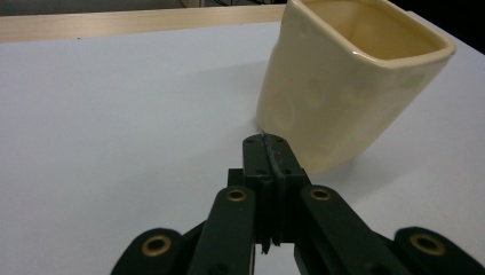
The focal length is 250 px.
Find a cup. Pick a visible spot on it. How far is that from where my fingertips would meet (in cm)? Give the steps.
Where the fingertips would meet: pixel (263, 154), depth ≈ 11.4 cm
Cup: pixel (359, 55), depth ≈ 12.7 cm
Ahead = object depth − fingertip depth = 12.7 − 11.4 = 1.3 cm
Right of the fingertips ≈ 5.1 cm
Down from the fingertips ≈ -5.0 cm
Total distance = √(ahead² + right² + down²) = √(1.3² + 5.1² + (-5.0)²) = 7.3 cm
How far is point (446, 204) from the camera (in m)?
0.21
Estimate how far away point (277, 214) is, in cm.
7.6
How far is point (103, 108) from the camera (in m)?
0.21
